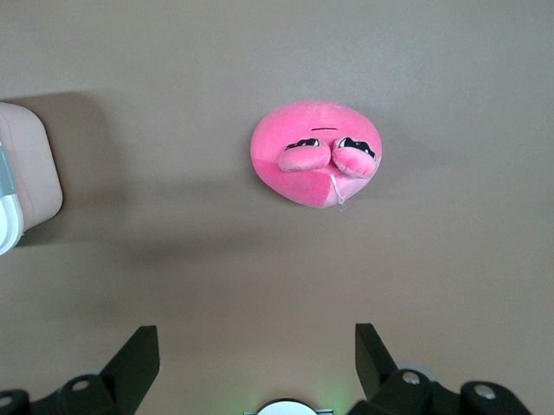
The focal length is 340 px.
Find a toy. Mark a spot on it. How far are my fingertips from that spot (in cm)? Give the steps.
Where the fingertips would meet: pixel (257, 330), depth ≈ 16.4 cm
Toy: pixel (316, 151), depth ≈ 37.6 cm
Ahead = object depth − fingertip depth = 37.6 − 16.4 = 21.2 cm
Right of the fingertips ≈ 5.2 cm
Down from the fingertips ≈ -12.4 cm
Total distance = √(ahead² + right² + down²) = √(21.2² + 5.2² + (-12.4)²) = 25.1 cm
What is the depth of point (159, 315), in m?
0.65
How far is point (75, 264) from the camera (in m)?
0.62
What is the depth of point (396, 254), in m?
0.60
